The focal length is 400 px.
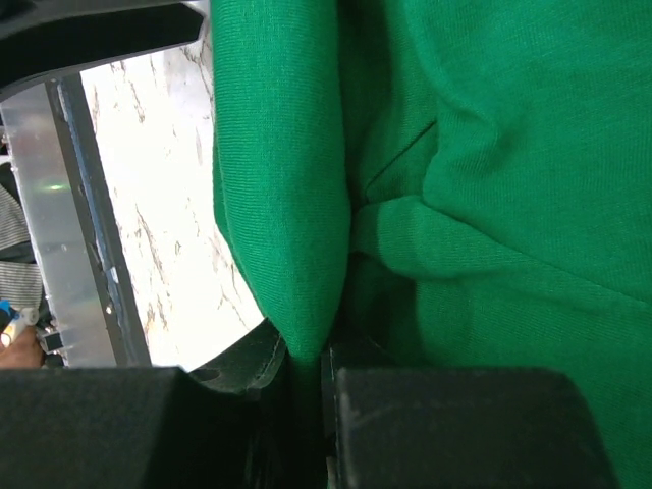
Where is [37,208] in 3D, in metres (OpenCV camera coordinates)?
(-0.473, -0.062, 0.641)

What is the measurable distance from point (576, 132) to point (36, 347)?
102.3 cm

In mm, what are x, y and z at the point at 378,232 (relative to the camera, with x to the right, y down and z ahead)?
(13, -4, 107)

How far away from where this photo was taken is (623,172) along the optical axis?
0.237 ft

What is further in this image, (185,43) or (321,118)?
(185,43)

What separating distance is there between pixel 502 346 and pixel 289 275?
0.05 metres

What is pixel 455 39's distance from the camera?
0.285 feet

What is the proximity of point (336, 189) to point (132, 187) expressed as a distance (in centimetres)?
25.4

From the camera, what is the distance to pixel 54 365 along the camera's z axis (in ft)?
2.68

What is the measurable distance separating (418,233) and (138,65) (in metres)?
0.23

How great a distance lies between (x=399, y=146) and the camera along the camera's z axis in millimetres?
106

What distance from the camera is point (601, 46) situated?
0.236 feet

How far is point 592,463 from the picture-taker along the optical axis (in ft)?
0.10

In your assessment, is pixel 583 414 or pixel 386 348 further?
pixel 386 348

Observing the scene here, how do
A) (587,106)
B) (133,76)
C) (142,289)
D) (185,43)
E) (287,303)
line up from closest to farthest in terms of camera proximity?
(587,106)
(287,303)
(185,43)
(133,76)
(142,289)

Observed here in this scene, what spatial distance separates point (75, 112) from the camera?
1.220 ft

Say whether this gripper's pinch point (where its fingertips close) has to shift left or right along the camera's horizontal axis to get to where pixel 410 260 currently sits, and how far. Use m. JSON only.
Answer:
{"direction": "right", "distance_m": 0.027}

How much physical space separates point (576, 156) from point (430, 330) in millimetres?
57

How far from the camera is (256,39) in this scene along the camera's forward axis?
88 mm

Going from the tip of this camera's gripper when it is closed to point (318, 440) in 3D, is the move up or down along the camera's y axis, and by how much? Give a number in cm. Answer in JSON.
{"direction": "down", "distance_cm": 2.8}

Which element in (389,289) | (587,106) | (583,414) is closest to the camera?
(583,414)

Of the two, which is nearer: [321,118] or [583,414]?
[583,414]

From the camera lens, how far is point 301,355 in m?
0.10

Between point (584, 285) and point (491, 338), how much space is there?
0.03 m

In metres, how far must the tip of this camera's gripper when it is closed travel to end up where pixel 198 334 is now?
0.15

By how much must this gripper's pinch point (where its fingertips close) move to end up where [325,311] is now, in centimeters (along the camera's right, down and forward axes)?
(0.5, -0.4, -5.0)

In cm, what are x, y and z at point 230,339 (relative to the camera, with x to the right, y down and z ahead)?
(-5.7, 5.4, 23.2)
